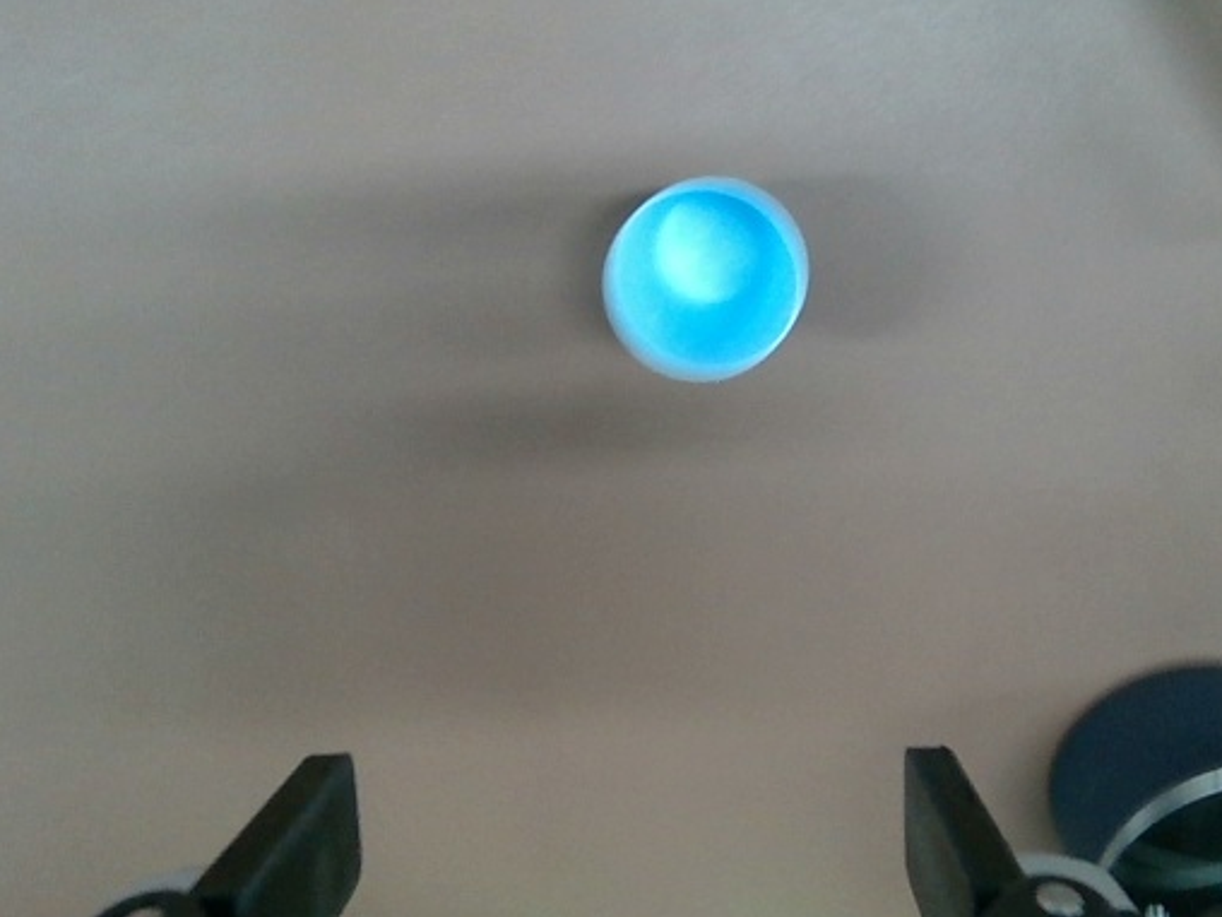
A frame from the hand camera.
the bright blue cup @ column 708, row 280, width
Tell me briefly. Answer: About 0.088 meters, judging by the image.
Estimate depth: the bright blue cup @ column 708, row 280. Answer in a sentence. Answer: It's 0.412 meters away.
